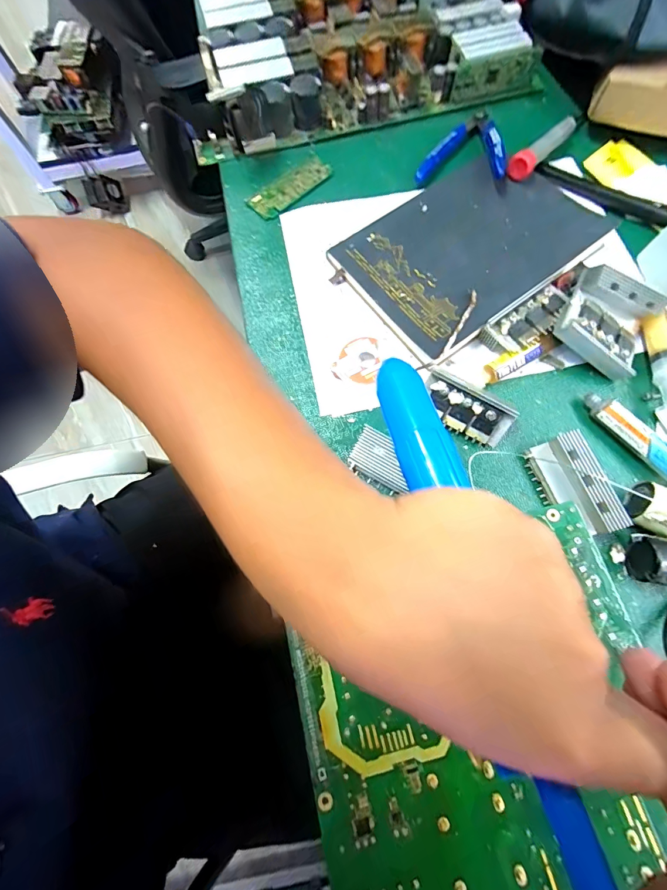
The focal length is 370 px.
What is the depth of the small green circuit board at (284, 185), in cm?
35.6
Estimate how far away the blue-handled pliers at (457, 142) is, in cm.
34.9
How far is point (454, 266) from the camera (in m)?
0.311
